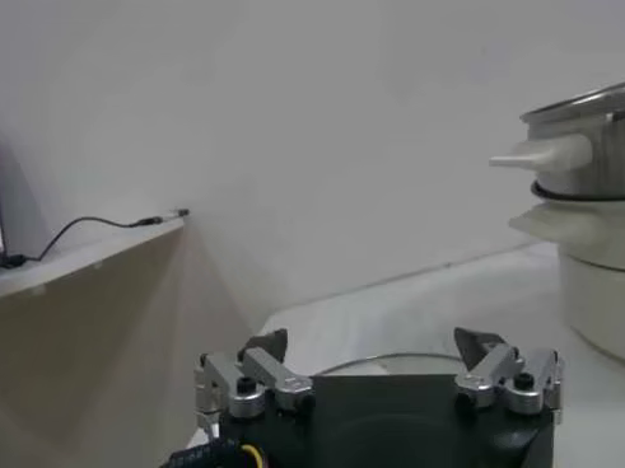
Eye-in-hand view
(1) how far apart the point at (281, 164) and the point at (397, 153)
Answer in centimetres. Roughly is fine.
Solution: Approximately 20 centimetres.
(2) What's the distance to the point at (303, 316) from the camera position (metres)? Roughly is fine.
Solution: Approximately 0.69 metres.
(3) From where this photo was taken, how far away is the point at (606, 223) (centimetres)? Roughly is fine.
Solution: Approximately 29 centimetres.
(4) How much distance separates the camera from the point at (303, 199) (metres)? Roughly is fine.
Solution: Approximately 0.73 metres.
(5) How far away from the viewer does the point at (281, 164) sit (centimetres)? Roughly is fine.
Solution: Approximately 72 centimetres.
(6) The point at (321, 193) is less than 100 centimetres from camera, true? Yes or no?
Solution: Yes.
